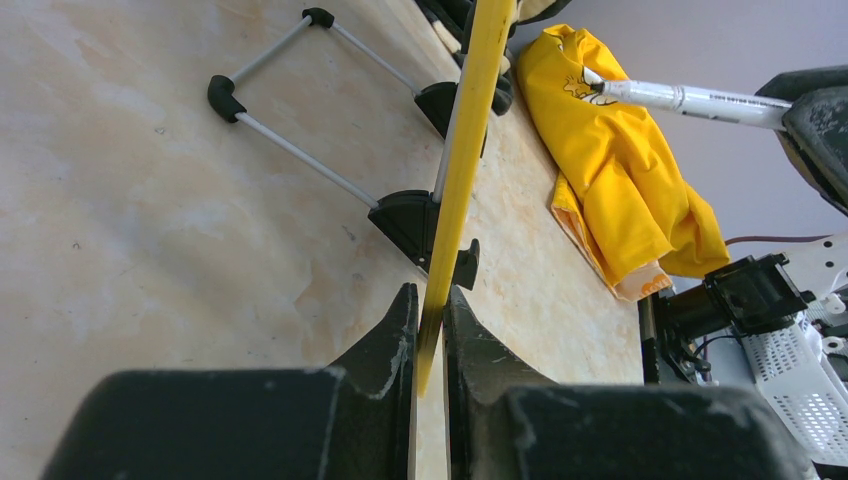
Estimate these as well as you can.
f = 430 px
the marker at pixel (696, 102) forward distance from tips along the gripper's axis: 0.05 m
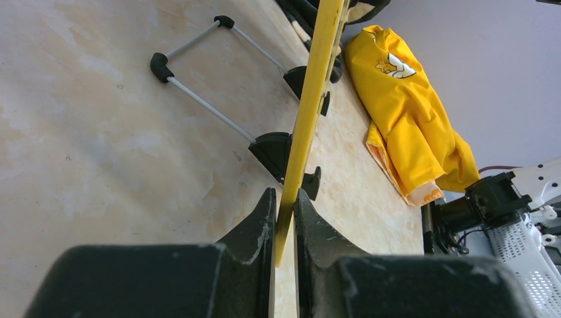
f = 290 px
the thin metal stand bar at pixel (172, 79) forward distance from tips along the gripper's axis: 0.11 m
